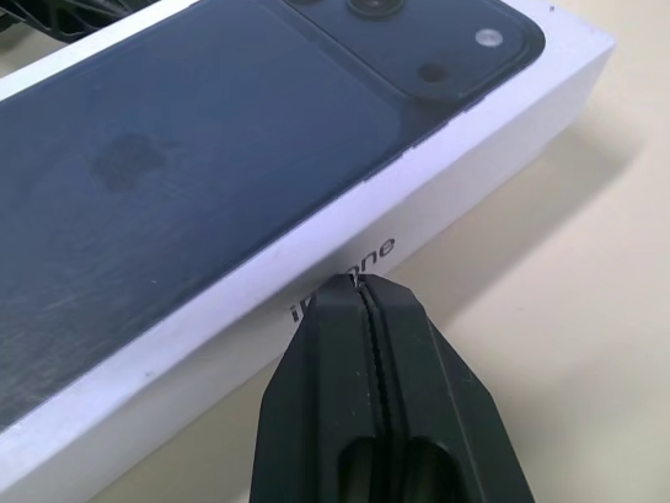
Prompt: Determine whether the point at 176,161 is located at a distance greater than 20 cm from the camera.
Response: No.

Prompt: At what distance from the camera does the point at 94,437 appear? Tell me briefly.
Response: Somewhere near 7.6 cm.

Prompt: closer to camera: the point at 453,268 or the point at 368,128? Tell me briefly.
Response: The point at 368,128, it seems.

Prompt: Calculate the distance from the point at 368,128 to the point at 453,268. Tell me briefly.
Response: Best guess: 4.8 cm.

